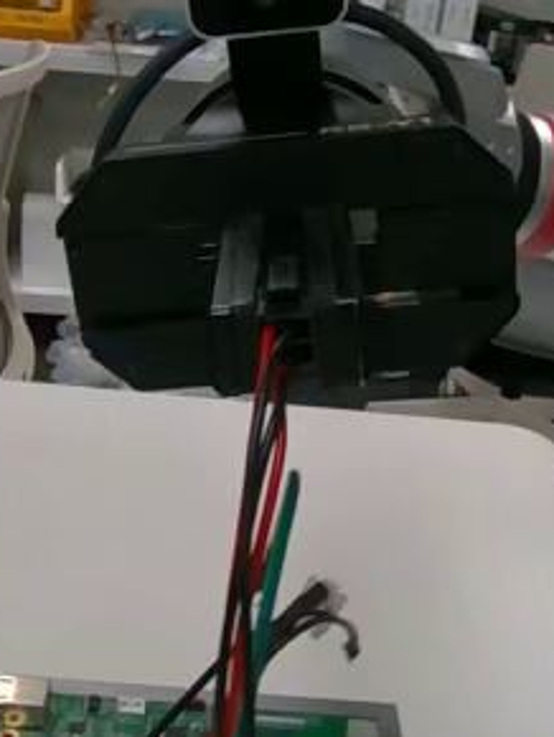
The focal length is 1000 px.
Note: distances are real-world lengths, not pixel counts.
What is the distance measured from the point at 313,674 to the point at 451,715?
96 millimetres

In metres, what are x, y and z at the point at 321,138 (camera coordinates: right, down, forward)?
(0.010, -0.055, 0.241)

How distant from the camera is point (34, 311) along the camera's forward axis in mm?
2774

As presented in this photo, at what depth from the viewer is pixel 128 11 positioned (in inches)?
113.61

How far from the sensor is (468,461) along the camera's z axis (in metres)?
1.01

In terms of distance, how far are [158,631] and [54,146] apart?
2.41 m

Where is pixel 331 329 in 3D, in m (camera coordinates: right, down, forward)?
(0.011, -0.008, 0.203)

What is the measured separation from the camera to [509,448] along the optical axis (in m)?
1.04

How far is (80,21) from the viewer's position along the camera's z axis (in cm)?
263.6

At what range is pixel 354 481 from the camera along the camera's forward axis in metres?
0.94

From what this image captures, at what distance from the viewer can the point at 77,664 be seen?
670 millimetres

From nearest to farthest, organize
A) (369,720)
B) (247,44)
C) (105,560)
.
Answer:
1. (247,44)
2. (369,720)
3. (105,560)

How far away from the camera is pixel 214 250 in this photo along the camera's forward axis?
25.3 centimetres

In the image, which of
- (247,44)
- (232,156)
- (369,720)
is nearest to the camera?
(232,156)

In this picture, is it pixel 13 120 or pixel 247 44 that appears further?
pixel 13 120

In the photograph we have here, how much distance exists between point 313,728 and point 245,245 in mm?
268

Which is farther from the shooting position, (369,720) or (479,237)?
(369,720)

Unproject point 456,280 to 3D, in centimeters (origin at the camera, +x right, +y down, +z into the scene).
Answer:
(4.4, -2.2, 25.2)

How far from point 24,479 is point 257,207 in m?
0.69

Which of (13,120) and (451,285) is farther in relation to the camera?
(13,120)

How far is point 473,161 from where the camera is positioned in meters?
0.24

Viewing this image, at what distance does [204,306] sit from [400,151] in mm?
63

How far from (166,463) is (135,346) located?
683 millimetres
